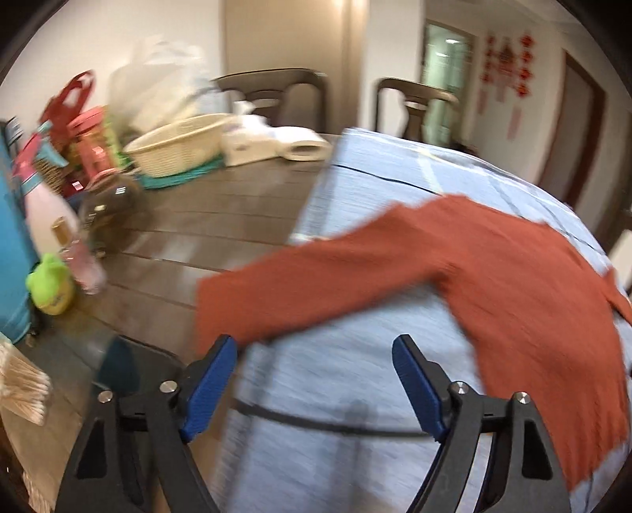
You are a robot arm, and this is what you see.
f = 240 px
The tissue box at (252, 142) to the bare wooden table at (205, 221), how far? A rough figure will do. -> Approximately 8 inches
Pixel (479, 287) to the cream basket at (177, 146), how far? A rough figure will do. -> Approximately 18 inches
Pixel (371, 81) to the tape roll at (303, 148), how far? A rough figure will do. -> Approximately 64 inches
